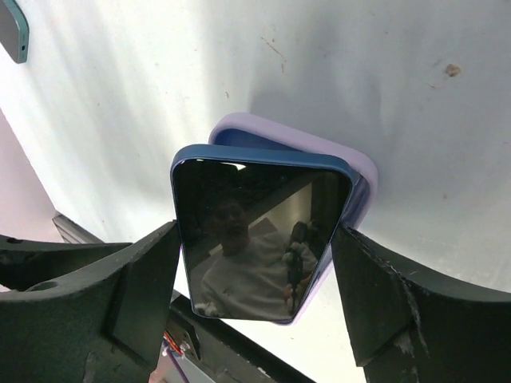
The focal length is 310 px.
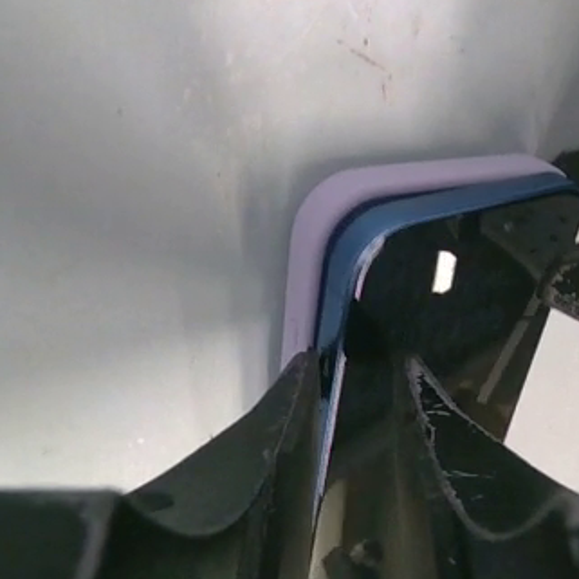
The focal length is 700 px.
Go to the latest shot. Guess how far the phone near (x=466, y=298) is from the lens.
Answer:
154 mm
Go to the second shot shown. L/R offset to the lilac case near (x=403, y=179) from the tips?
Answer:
right by 11 mm
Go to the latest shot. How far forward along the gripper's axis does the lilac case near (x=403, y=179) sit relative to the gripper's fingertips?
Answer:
30 mm
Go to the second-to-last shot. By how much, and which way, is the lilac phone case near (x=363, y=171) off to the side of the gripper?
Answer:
right by 47 mm
